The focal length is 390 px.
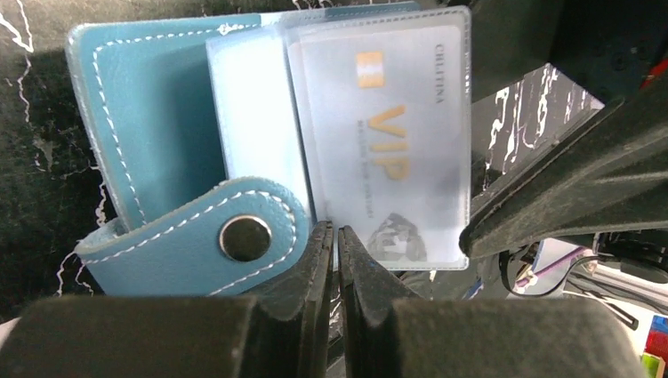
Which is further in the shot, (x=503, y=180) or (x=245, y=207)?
(x=503, y=180)

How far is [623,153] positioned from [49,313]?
11.2 centimetres

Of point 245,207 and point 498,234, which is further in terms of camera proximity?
point 498,234

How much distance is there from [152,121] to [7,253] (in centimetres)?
5.0

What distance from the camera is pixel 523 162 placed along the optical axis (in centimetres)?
36.6

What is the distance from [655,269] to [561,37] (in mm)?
298

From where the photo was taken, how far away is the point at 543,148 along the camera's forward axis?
40.6 centimetres

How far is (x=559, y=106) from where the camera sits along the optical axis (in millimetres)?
414

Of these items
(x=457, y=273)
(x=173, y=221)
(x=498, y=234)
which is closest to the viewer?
(x=173, y=221)

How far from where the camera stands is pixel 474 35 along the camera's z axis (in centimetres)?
13.0

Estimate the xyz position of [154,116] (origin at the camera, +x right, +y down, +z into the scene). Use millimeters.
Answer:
(-44, -18, 95)

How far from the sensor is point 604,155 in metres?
0.091

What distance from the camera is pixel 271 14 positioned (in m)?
0.120

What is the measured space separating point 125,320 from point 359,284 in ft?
0.198

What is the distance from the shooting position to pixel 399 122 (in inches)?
5.00

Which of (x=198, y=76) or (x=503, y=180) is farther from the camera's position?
(x=503, y=180)

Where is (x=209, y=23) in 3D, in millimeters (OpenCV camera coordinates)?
(-33, -44, 102)

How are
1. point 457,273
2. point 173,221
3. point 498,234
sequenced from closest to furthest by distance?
point 173,221 → point 498,234 → point 457,273

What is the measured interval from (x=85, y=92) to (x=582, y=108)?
0.564 meters

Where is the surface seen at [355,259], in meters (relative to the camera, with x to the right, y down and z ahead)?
(0.006, 0.019, 0.105)

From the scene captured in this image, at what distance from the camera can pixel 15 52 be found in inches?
3.48

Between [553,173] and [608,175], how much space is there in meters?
0.018

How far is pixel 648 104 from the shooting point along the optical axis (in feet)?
0.278
